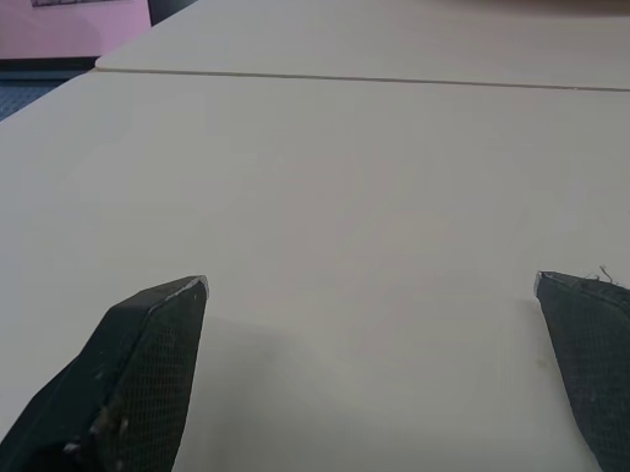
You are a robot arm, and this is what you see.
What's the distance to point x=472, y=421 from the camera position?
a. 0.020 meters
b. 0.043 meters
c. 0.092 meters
c

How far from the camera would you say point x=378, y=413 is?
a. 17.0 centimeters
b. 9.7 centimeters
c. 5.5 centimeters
b

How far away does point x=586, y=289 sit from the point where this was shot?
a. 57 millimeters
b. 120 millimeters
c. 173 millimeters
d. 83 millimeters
d

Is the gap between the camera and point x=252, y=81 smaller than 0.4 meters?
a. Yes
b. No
a

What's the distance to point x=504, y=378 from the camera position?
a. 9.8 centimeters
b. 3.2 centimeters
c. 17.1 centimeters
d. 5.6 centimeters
a

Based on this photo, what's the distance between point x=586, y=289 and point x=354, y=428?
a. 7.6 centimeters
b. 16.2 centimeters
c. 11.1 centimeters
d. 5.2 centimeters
d

